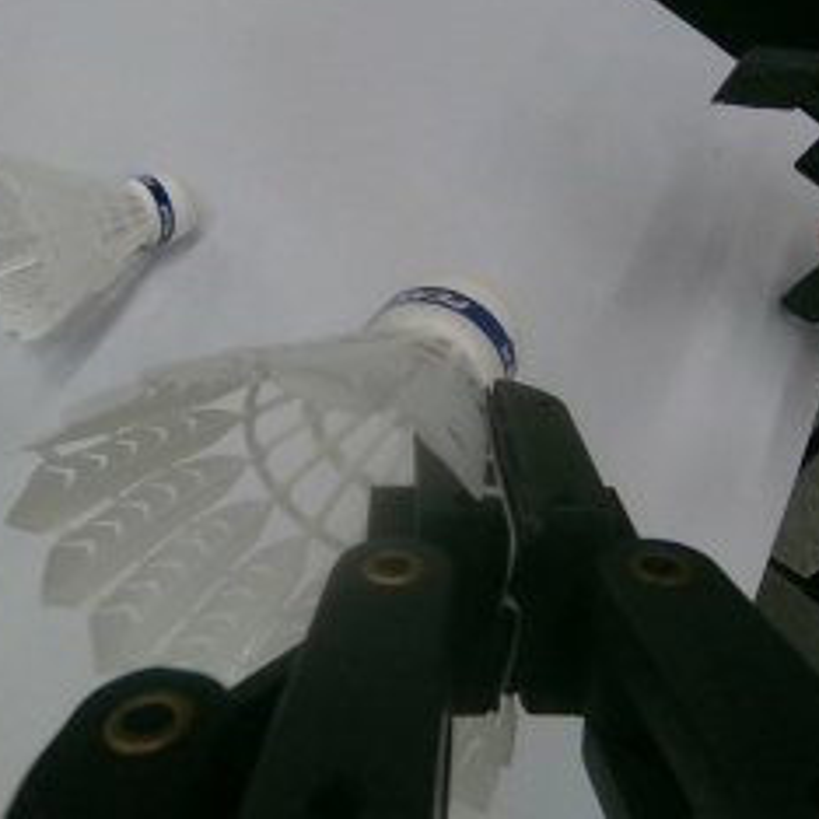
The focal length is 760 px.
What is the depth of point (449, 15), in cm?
40.2
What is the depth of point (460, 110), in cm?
37.9
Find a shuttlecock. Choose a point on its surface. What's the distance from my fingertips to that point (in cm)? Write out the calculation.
Where the fingertips would meet: at (475, 449), depth ≈ 11.4 cm
Shuttlecock: at (57, 229), depth ≈ 24.3 cm
Ahead = object depth - fingertip depth = 24.3 - 11.4 = 12.9 cm
Right of the fingertips ≈ -12.3 cm
Down from the fingertips ≈ -6.2 cm
Distance = √(ahead² + right² + down²) = √(12.9² + (-12.3)² + (-6.2)²) = 18.9 cm
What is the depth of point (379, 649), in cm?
6.1
